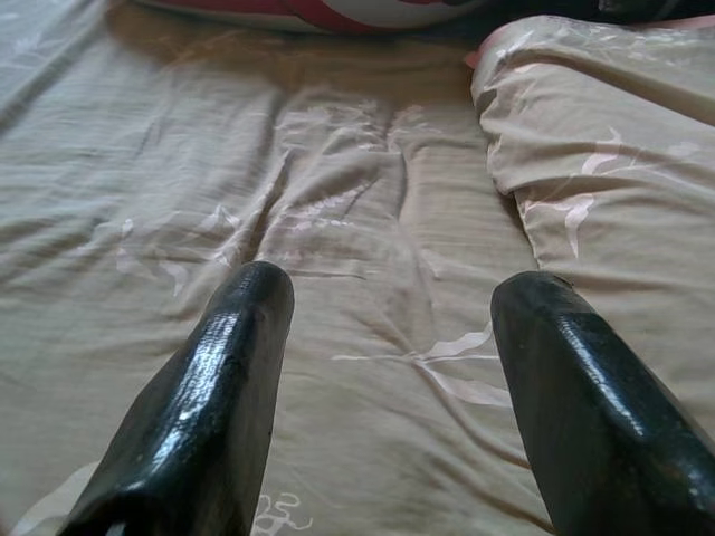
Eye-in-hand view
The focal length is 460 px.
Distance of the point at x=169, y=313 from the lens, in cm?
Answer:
Approximately 35.1cm.
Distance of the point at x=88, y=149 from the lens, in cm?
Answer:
Approximately 46.2cm.
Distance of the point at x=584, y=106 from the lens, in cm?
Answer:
Approximately 40.3cm.
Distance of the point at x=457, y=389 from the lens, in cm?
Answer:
Approximately 33.2cm.
